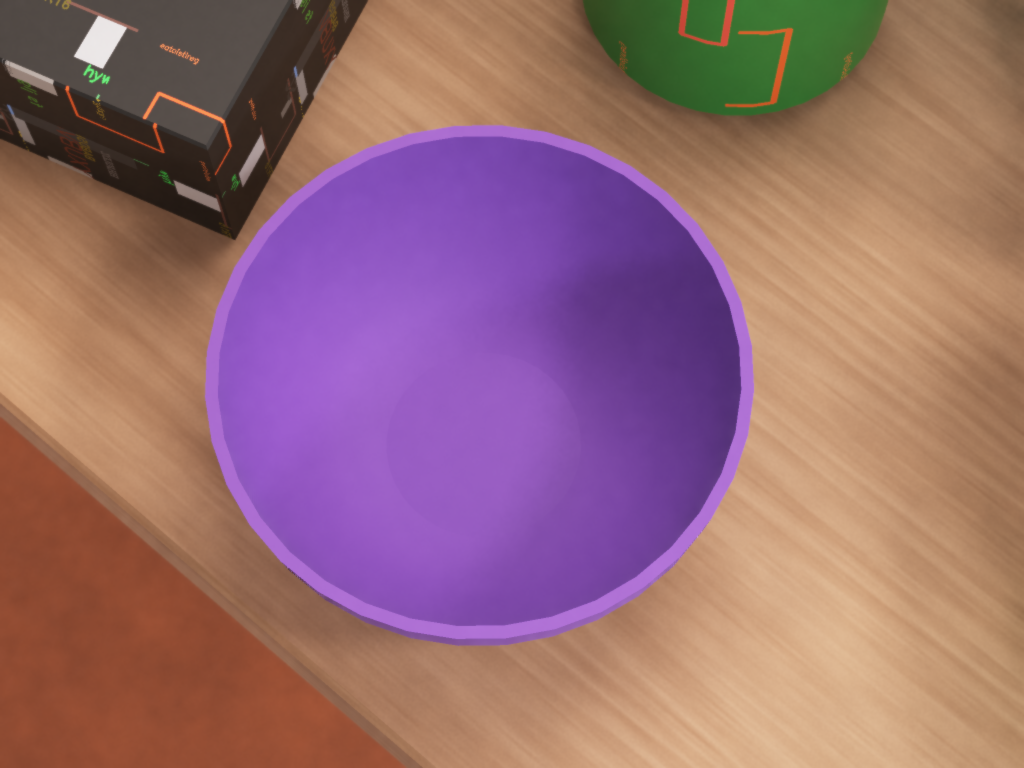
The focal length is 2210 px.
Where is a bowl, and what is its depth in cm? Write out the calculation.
Location: (479, 384)
Endpoints: (291, 572), (668, 194)
Size in the image = √((668 − 291)² + (572 − 194)²) = 534 px
Real size ≈ 13.0 cm
Distance from the camera = focal length × real size ÷ size in the image = 2210 × 13.0 ÷ 534 = 53.8 cm
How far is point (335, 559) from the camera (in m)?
0.54
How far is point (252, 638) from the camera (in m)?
1.49
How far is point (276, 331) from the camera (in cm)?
55.5
